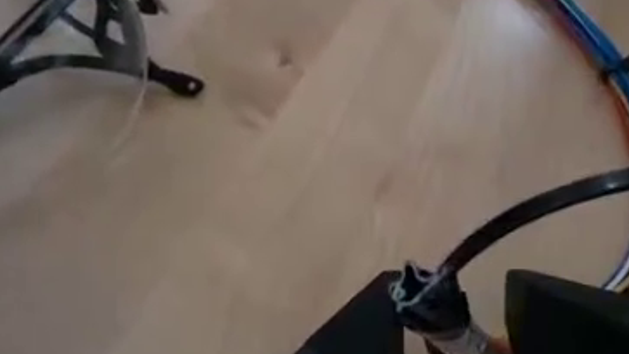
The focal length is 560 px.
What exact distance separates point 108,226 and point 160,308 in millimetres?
28

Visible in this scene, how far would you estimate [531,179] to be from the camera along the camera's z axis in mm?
222

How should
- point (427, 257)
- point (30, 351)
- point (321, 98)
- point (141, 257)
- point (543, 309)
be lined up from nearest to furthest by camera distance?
1. point (543, 309)
2. point (30, 351)
3. point (141, 257)
4. point (427, 257)
5. point (321, 98)

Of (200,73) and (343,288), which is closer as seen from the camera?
(343,288)

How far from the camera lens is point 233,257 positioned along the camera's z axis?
16.9cm

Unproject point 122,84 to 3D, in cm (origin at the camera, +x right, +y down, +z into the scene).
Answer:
(-6.1, -3.0, 19.5)

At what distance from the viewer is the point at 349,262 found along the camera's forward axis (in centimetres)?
17.7

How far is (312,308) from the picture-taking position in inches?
6.51

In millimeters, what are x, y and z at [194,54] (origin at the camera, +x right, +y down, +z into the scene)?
(-42, -44, 212)

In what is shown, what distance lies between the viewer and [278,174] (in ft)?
0.62

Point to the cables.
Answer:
(614, 73)

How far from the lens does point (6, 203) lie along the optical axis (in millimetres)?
162

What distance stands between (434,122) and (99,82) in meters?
0.12

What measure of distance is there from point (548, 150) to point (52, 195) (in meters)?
0.19

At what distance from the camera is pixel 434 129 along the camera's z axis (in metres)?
0.22

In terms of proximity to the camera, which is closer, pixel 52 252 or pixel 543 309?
pixel 543 309

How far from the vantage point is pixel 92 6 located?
0.595 feet

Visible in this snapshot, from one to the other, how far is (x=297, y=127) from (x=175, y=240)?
61 mm
